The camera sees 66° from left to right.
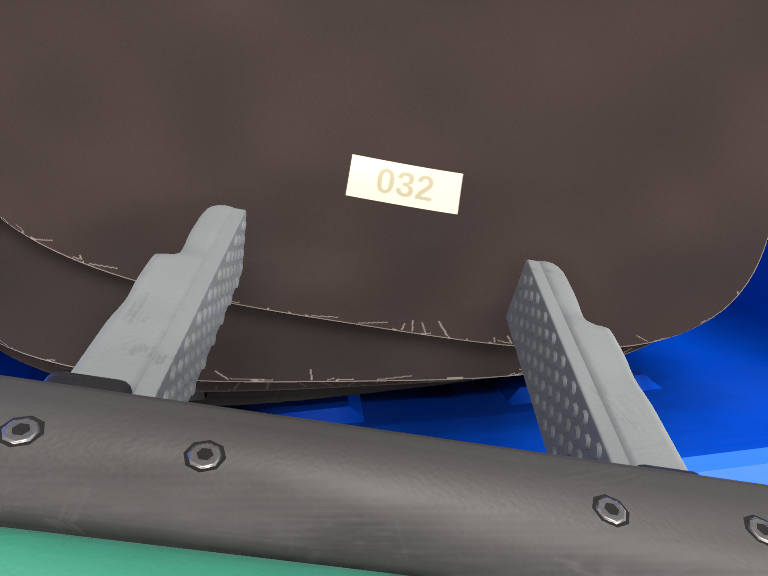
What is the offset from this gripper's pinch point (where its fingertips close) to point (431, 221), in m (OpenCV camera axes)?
(0.016, -0.016, 0.037)

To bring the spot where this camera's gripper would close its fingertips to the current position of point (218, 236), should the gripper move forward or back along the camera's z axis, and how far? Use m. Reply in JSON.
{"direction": "back", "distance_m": 0.024}

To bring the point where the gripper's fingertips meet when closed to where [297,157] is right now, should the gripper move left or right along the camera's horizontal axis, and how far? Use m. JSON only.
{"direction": "left", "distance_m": 0.028}

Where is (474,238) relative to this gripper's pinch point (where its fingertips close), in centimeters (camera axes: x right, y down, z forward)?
(3.1, -1.1, 3.9)

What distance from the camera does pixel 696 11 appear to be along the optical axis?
0.685 ft

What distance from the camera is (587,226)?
0.680 feet

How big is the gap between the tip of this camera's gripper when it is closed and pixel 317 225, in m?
0.042

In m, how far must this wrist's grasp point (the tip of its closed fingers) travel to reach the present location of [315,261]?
0.040

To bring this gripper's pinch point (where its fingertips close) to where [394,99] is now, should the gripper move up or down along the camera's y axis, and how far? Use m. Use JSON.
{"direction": "up", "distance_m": 0.057}

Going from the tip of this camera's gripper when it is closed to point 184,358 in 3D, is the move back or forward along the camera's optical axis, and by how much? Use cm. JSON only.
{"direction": "back", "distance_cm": 5.4}

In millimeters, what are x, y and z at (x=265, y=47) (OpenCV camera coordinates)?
(-39, -78, 194)

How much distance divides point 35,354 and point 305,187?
10.4 cm

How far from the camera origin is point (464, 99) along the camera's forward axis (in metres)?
0.201

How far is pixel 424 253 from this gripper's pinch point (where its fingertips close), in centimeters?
4.0

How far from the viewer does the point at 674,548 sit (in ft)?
0.235

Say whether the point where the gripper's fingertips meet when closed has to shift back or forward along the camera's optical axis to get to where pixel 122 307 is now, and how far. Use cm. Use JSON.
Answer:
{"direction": "back", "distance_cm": 5.4}

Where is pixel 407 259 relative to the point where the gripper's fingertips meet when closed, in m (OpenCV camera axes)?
(0.008, -0.003, 0.036)

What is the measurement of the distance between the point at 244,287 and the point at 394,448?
0.427ft

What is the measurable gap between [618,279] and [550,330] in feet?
0.278

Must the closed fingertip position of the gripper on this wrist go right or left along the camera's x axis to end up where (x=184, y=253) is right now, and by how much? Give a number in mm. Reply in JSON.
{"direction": "left", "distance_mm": 43}
